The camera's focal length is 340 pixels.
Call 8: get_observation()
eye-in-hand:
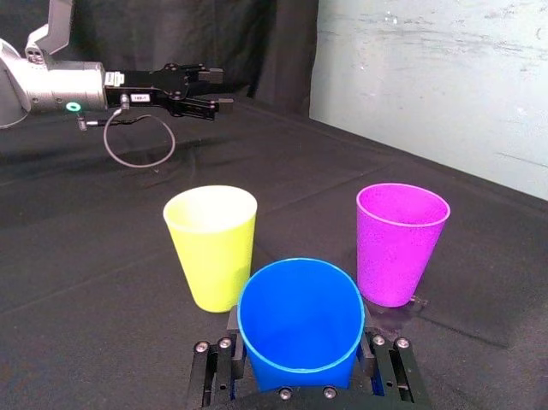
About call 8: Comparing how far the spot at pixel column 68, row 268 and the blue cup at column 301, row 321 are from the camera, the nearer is the blue cup at column 301, row 321.
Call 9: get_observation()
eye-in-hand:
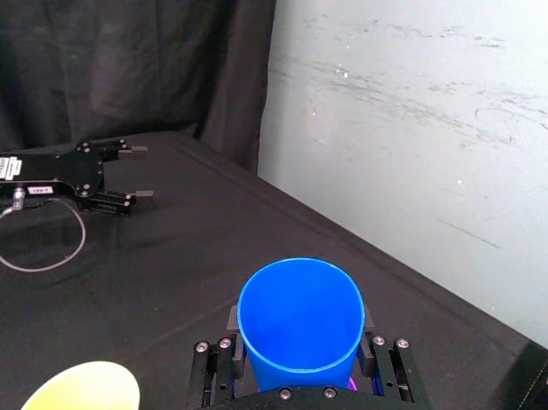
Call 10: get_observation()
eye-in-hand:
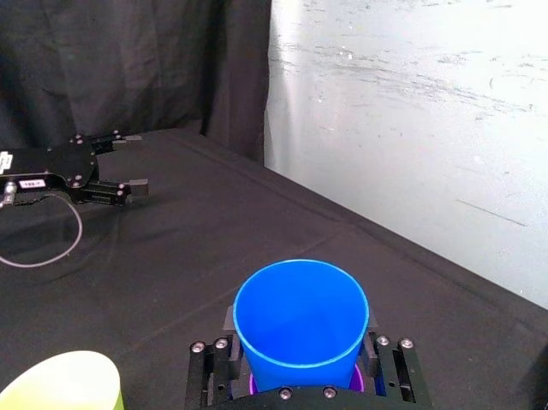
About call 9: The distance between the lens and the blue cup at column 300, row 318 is 7.3 in.
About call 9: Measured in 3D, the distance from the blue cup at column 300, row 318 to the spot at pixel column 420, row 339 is 9.3 in.
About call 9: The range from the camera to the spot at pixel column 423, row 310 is 15.5 in.
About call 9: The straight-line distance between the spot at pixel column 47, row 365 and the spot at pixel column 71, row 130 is 24.0 in.
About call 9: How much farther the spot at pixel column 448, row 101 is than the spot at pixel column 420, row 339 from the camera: 9.9 in.
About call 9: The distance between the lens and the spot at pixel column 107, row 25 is 26.6 in.
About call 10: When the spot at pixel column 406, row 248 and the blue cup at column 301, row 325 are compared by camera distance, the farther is the spot at pixel column 406, row 248.
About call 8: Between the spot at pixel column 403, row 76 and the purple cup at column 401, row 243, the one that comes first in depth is the purple cup at column 401, row 243.
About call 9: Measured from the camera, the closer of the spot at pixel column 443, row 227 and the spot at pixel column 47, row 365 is the spot at pixel column 47, row 365.
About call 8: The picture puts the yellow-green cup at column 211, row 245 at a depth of 8.3 in.
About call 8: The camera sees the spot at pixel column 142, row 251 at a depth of 12.7 in.
